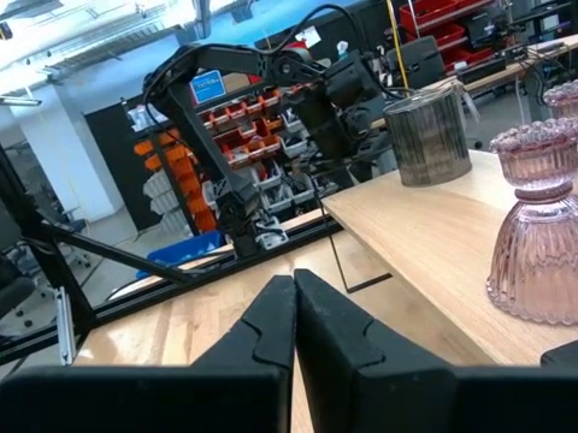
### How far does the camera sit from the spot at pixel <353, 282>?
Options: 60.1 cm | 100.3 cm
60.1 cm

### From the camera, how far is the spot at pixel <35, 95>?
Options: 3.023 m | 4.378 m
4.378 m

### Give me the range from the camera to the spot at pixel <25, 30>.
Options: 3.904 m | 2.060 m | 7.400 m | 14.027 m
3.904 m

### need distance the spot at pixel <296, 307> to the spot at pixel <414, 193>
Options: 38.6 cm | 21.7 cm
38.6 cm

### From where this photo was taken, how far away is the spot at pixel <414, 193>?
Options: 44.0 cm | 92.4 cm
44.0 cm

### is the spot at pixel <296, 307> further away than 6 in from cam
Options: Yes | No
No

